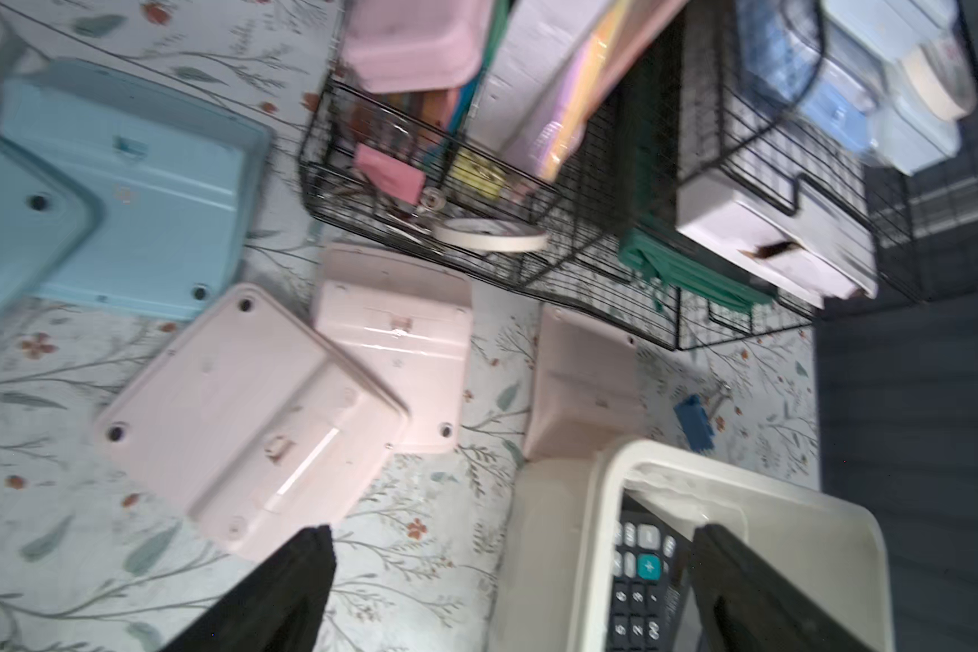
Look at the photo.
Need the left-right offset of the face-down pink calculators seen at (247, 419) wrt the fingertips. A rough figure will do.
Measured left/right from the fingertips, the face-down pink calculators seen at (247, 419) sits 0.15 metres to the left.
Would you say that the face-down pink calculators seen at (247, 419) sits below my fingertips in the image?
No.
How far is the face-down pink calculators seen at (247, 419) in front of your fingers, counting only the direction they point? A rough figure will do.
Counting only the direction the gripper points, the face-down pink calculators seen at (247, 419) is ahead of the jaw tips by 0.12 metres.
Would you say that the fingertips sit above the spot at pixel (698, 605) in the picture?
Yes.
